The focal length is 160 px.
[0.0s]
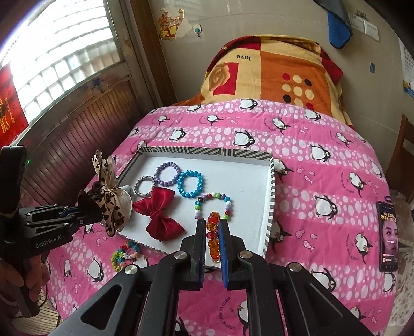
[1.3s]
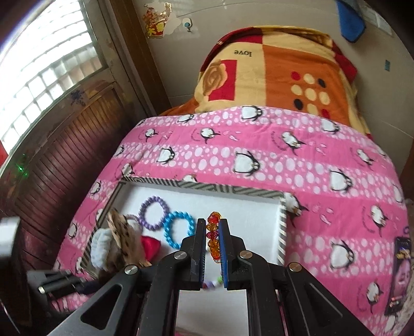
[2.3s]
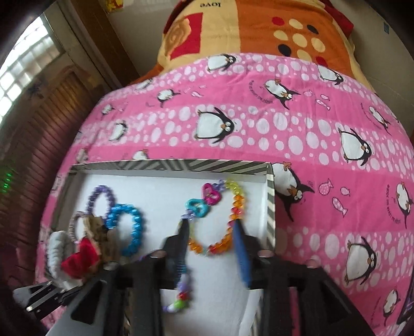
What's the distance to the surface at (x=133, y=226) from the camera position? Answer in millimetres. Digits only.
163

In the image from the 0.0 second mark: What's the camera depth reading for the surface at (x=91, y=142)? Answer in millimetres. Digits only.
487

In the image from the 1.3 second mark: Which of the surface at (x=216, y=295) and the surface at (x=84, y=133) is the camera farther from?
surface at (x=84, y=133)

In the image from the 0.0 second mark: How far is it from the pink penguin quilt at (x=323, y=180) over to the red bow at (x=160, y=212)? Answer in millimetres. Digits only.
332

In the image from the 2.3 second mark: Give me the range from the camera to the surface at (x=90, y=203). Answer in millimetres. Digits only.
201

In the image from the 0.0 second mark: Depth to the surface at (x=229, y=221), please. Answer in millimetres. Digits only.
263

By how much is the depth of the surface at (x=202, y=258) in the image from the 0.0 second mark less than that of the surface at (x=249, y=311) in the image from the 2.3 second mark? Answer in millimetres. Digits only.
29

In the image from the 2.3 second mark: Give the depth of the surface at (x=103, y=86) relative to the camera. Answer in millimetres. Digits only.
460

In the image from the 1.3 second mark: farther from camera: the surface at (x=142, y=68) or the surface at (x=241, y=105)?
surface at (x=142, y=68)

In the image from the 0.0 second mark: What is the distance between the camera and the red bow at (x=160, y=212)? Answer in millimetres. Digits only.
276

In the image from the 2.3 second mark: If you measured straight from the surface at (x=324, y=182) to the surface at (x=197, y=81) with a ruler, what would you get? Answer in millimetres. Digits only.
245

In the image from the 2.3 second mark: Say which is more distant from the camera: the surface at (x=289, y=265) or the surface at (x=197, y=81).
surface at (x=197, y=81)

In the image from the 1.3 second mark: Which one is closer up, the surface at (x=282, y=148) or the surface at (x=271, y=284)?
surface at (x=271, y=284)

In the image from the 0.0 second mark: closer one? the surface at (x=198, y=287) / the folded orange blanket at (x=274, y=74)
surface at (x=198, y=287)

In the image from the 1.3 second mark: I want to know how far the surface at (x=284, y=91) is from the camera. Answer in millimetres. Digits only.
331

